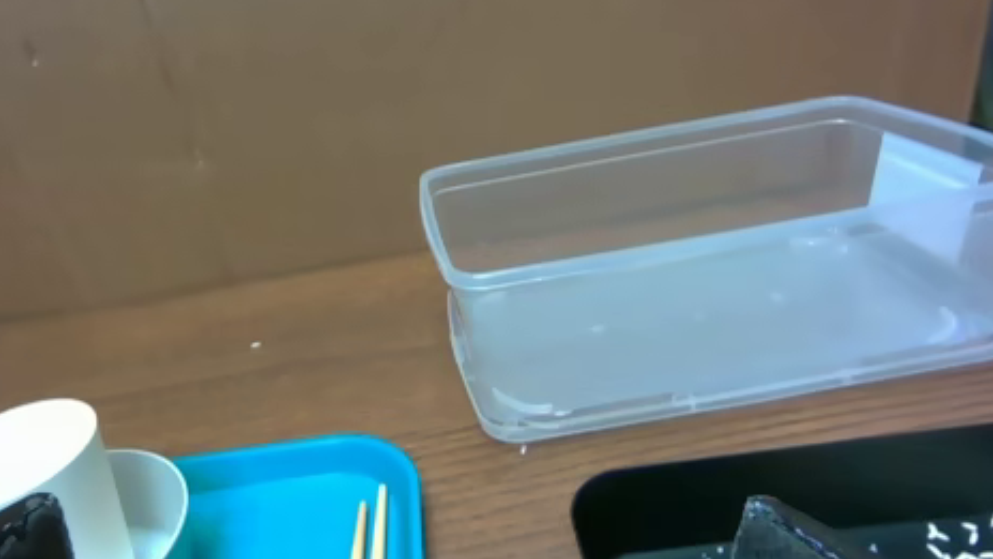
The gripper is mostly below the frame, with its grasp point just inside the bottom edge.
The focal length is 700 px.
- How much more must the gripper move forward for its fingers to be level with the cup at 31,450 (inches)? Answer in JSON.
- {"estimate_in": 6.4}
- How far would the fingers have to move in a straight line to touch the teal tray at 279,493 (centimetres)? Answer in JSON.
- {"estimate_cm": 29.6}
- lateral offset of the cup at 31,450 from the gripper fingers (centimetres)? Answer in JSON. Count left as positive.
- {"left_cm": 15.6}
